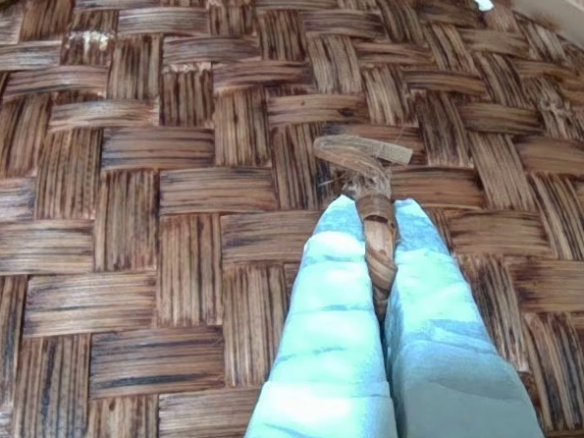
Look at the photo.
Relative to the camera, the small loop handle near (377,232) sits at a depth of 12.8 centimetres.
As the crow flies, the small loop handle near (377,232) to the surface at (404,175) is 2.1 centimetres.
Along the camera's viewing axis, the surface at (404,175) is 14.3 centimetres out.
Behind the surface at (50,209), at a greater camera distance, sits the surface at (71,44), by 2.5 centimetres.
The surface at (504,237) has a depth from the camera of 13.8 centimetres.
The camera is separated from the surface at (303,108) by 15.2 centimetres.
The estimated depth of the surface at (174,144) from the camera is 14.4 centimetres.
